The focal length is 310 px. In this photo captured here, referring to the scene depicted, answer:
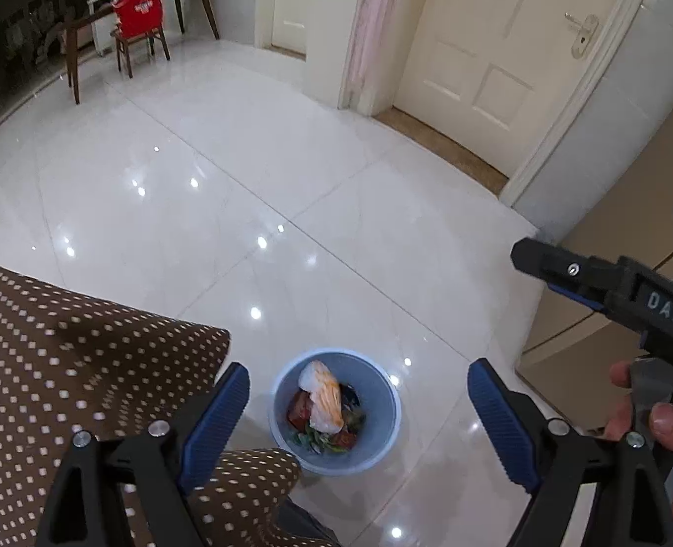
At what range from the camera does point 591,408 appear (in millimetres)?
681

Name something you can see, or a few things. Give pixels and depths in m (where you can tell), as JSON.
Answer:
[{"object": "brown polka-dot cloth", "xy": [57, 358]}, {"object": "white door", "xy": [494, 40], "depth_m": 1.013}, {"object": "red-covered chair", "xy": [139, 16]}, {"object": "light blue trash bin", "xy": [388, 415], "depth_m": 0.596}]

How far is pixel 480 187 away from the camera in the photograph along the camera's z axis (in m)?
1.379

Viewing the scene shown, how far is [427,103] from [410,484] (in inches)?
71.03

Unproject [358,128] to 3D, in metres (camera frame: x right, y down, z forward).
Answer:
(0.108, -0.765, 1.490)

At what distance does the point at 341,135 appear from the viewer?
4.698ft

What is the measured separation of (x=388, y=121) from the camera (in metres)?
1.576

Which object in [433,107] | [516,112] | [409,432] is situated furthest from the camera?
[433,107]

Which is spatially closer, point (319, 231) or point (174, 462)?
point (174, 462)

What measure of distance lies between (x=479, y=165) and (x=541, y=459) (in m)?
1.732

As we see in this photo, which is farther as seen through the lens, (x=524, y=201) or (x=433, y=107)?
(x=433, y=107)

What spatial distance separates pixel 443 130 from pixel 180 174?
1415 millimetres

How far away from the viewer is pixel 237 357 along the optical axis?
83.2cm

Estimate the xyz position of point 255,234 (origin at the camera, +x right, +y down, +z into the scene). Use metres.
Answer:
(-0.289, -0.139, 1.058)

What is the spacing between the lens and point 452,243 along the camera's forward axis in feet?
3.783

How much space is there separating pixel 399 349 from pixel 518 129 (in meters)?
1.282

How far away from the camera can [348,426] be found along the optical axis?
28.04 inches

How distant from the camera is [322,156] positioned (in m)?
1.321
